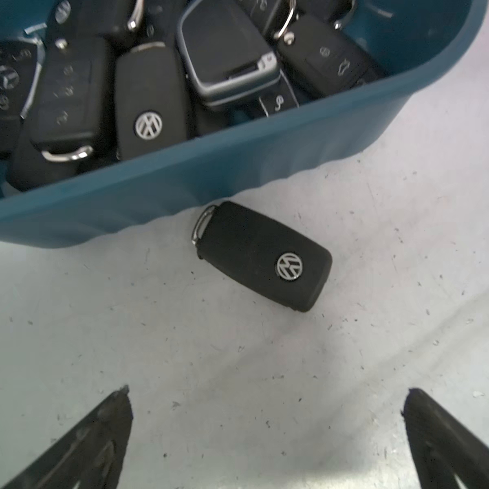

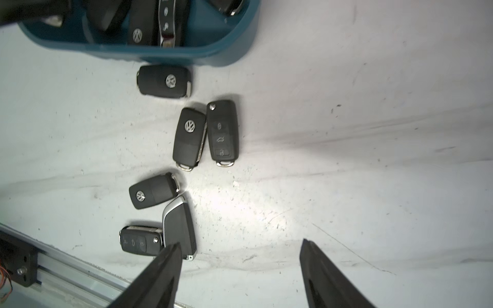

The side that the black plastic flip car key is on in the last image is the left.
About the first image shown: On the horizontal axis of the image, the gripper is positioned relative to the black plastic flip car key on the left.
